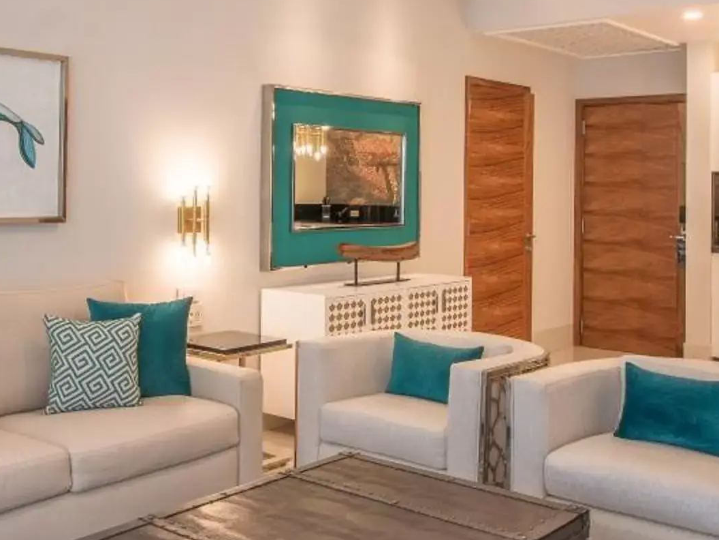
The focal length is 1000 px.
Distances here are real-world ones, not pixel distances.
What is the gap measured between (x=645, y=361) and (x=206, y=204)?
7.65 ft

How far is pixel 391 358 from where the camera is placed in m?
4.68

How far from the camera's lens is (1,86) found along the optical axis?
13.5 feet

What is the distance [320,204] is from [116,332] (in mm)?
2173

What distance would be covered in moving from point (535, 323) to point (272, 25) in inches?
149

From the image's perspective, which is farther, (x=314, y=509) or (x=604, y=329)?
(x=604, y=329)

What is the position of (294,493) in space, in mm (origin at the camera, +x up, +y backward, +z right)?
(-648, -3002, -204)

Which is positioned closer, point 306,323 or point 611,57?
point 306,323

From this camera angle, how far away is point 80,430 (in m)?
3.64

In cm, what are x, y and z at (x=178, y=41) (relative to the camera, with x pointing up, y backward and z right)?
(118, -499, -94)

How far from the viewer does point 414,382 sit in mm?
4479

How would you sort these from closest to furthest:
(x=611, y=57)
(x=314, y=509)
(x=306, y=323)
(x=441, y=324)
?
(x=314, y=509) → (x=306, y=323) → (x=441, y=324) → (x=611, y=57)

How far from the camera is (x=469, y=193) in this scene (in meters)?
7.38

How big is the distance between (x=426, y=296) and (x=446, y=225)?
99 centimetres

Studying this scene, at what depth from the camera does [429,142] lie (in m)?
6.89

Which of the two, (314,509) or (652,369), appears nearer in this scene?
(314,509)

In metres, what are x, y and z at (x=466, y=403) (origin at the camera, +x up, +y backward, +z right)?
(-0.50, -3.98, 0.39)

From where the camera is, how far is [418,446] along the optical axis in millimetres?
4072

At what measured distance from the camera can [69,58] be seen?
4407mm

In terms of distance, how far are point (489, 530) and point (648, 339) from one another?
618 cm

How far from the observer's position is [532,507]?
2.95 meters

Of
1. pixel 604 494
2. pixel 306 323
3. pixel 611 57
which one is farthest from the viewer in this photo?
pixel 611 57

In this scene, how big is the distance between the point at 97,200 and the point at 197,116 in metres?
0.80
